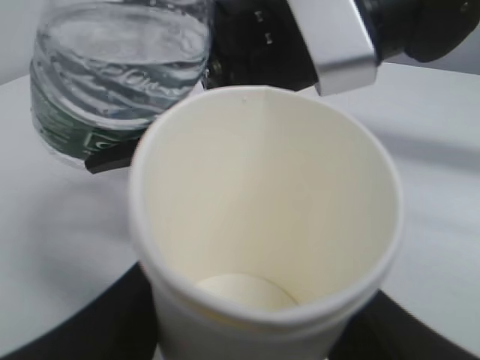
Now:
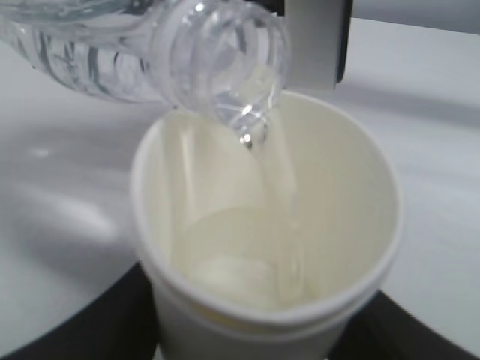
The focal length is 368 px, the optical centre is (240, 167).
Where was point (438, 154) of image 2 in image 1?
[443, 199]
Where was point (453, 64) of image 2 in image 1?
[456, 106]
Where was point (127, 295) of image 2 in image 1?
on the gripper
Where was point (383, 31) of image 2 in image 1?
[388, 73]
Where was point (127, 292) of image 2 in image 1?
on the gripper
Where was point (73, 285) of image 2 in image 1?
hidden
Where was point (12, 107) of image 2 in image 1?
[37, 152]
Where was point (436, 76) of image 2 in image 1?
[440, 119]
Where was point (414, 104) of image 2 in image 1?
[419, 148]
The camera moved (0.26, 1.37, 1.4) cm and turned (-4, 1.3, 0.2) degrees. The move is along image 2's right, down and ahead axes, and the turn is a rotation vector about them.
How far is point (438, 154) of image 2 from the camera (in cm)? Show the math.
Match in image 1: (443, 199)
Lens distortion: small
Without the rotation = (443, 199) rotated by (4, -1.3, -0.2) degrees = (432, 172)
Parallax in y = 172 - 154 = 18 px
Pixels from centre = 172 - 167 = 5 px
Depth = (focal length * move down - pixels from centre * move ahead) / parallax = (368 * 1.37 - 5 * 1.4) / 18 = (504.16 - 7) / 18 = 497.16 / 18 = 27.6 cm
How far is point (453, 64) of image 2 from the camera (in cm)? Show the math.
Match in image 1: (456, 106)
Lens distortion: small
Without the rotation = (456, 106) rotated by (4, -1.3, -0.2) degrees = (448, 79)
Parallax in y = 79 - 64 = 15 px
Pixels from centre = 79 - 167 = -88 px
Depth = (focal length * move down - pixels from centre * move ahead) / parallax = (368 * 1.37 - (-88) * 1.4) / 15 = (504.16 - (-123.2)) / 15 = 627.36 / 15 = 41.8 cm
